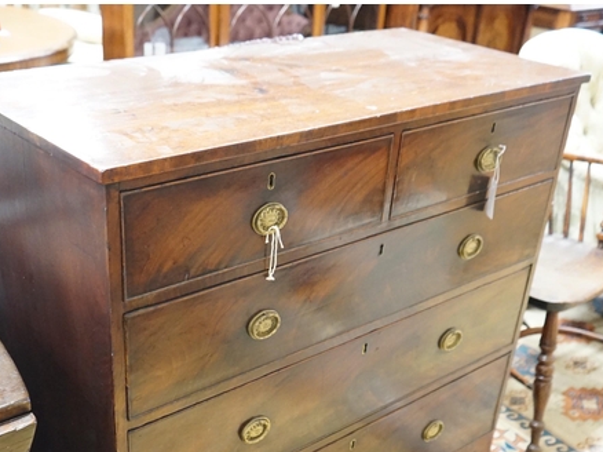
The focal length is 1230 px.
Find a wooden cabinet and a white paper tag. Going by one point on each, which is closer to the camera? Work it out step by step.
Wooden cabinet: pixel (229, 349), depth ~ 188.4 cm
White paper tag: pixel (493, 185), depth ~ 211.3 cm
Depths: 188.4 < 211.3
Closer to the camera: wooden cabinet
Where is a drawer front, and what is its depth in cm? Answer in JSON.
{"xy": [320, 299], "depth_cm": 197.1}
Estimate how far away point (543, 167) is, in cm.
221.5
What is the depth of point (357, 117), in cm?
184.6
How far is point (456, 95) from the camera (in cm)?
197.0
